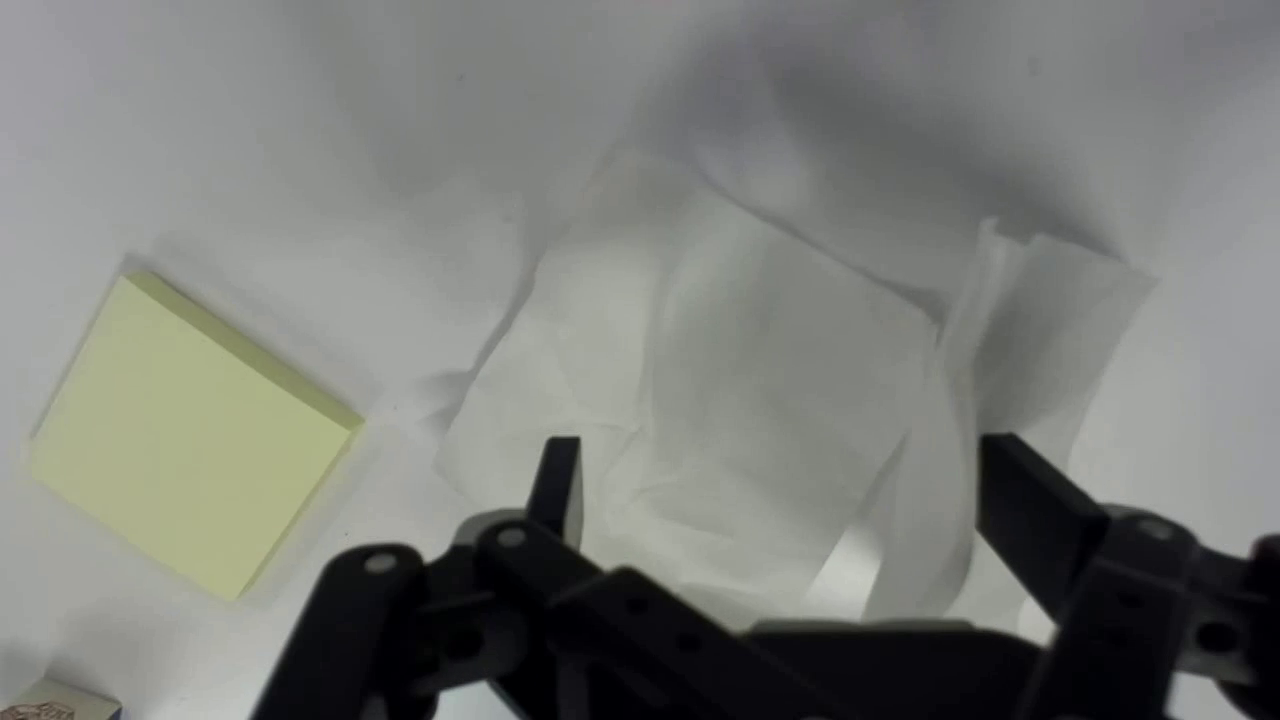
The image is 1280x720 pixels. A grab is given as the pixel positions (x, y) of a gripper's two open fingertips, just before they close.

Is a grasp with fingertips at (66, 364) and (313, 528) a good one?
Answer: Yes

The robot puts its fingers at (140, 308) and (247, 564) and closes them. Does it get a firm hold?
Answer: No

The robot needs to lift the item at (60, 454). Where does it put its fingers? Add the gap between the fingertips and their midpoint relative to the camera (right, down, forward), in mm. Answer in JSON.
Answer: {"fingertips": [[68, 359], [317, 522]], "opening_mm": 90, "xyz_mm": [-143, 25, 234]}

